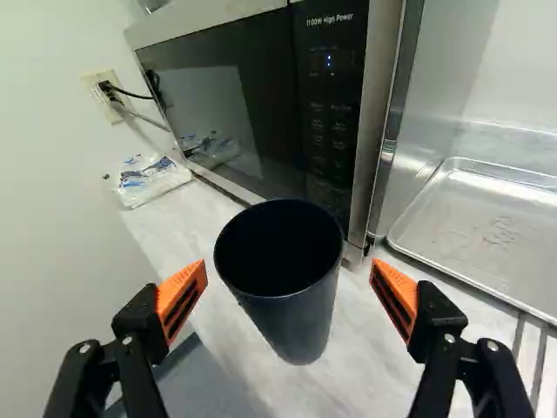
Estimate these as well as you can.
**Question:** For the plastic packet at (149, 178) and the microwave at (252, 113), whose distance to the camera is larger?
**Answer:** plastic packet

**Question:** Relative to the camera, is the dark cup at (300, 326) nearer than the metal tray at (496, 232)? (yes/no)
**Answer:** Yes.

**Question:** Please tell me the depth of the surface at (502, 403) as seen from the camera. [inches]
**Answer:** 2.9

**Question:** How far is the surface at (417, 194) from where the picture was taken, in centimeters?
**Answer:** 36.6

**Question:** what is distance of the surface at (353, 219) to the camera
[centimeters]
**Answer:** 23.2

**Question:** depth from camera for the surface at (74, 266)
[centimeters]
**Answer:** 59.7

